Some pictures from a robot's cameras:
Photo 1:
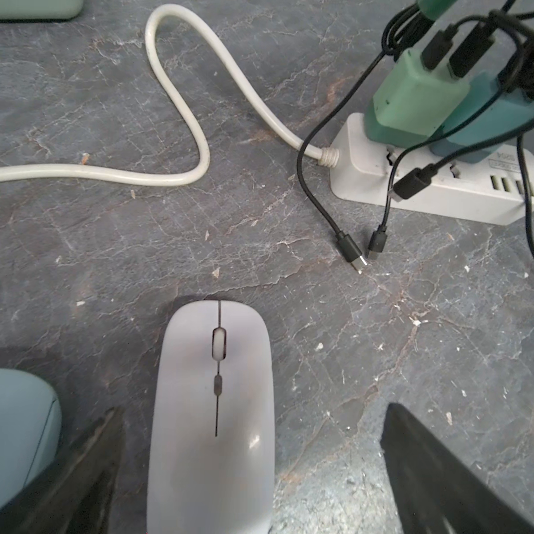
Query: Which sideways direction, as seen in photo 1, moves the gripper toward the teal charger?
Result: right
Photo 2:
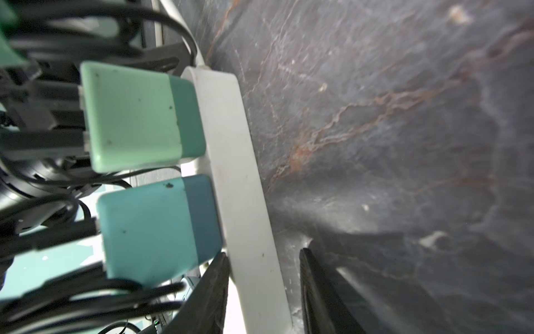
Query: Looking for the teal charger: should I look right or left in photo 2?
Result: left
